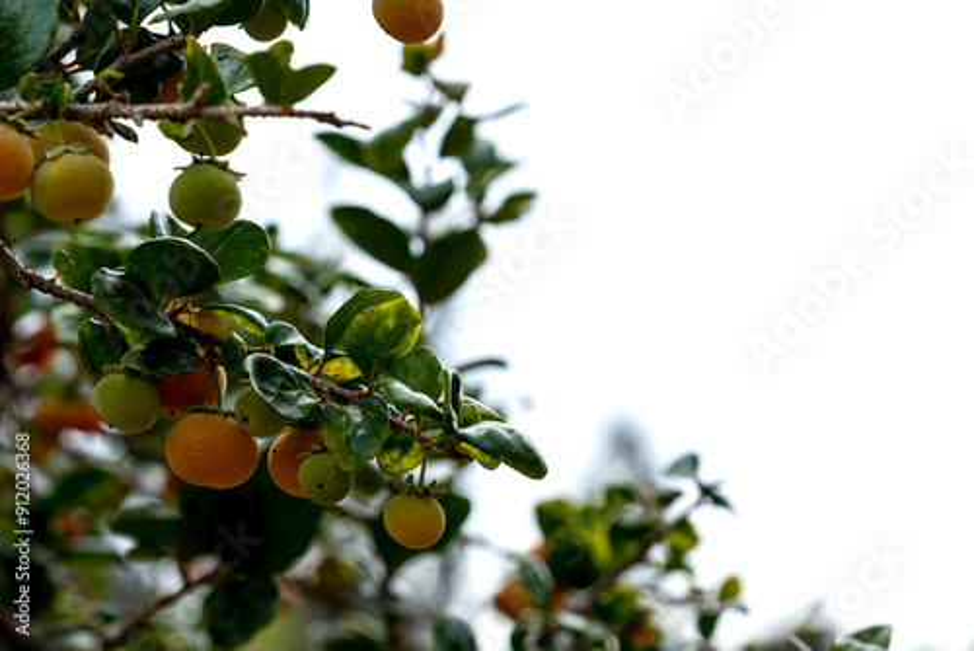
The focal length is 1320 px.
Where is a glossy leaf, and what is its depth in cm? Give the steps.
Position in the image: (172, 268)
Edge pixels: (125, 262), (219, 275)
Size in pixels = √((219 − 125)² + (275 − 262)²) = 95 px
True size ≈ 2.6 cm
Distance from the camera = focal length × true size ÷ size in pixels = 1320 × 2.6 ÷ 95 = 36.1 cm
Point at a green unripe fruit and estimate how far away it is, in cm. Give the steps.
Position in the image: (205, 197)
Edge pixels: (170, 190), (242, 205)
Size in pixels = √((242 − 170)² + (205 − 190)²) = 74 px
True size ≈ 2.0 cm
Distance from the camera = focal length × true size ÷ size in pixels = 1320 × 2.0 ÷ 74 = 35.7 cm
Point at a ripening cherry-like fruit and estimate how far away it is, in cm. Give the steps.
Position in the image: (211, 451)
Edge pixels: (166, 441), (256, 462)
Size in pixels = √((256 − 166)² + (462 − 441)²) = 92 px
True size ≈ 2.6 cm
Distance from the camera = focal length × true size ÷ size in pixels = 1320 × 2.6 ÷ 92 = 37.3 cm
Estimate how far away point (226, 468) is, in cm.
37.1
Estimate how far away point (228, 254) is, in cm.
39.2
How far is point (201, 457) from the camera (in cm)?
36.7
